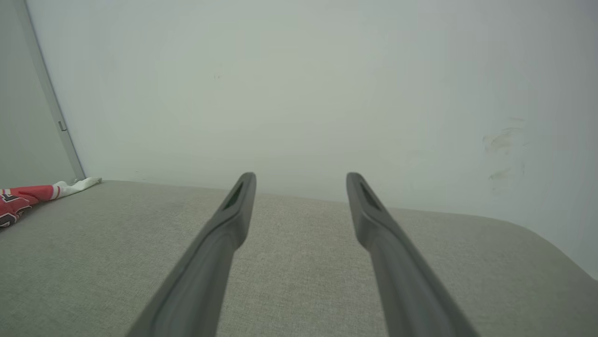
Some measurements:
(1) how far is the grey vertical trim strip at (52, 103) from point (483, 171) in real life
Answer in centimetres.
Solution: Estimated: 136.4 cm.
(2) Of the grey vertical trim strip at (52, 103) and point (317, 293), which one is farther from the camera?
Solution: The grey vertical trim strip at (52, 103) is farther.
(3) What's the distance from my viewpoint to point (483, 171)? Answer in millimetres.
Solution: I'd estimate 567 mm.
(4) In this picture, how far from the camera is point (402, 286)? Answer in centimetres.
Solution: It's about 6.0 cm away.
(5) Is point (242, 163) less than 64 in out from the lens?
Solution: yes
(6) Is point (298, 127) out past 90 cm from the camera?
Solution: no
